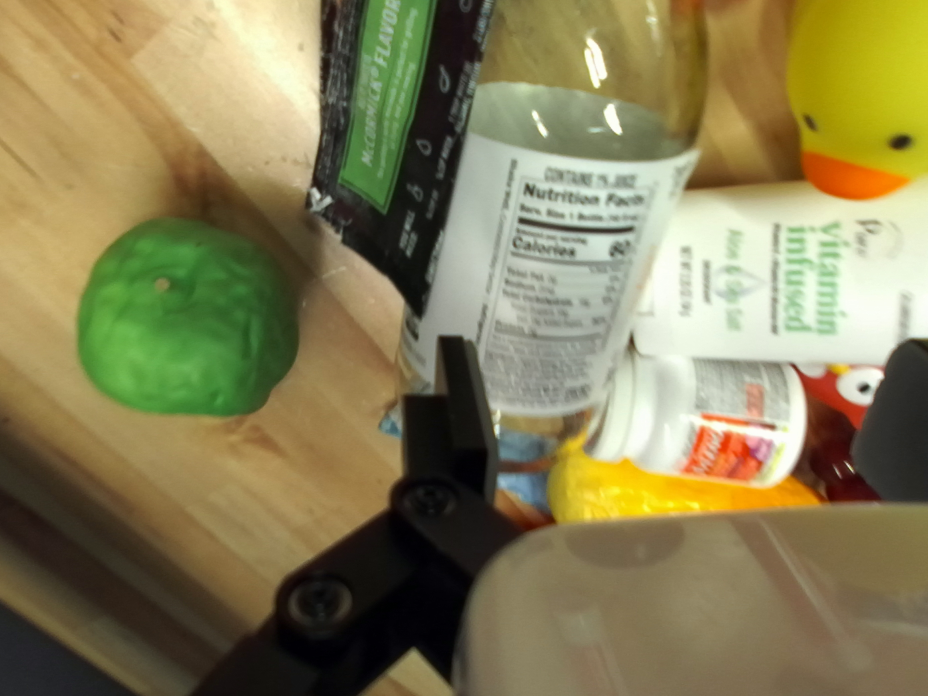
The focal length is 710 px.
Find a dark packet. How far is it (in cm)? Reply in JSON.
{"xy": [403, 46], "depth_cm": 17.5}
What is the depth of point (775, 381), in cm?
24.3
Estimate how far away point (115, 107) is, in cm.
24.6
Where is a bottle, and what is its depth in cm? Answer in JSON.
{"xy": [577, 163], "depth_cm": 16.9}
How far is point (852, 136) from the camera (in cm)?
16.5
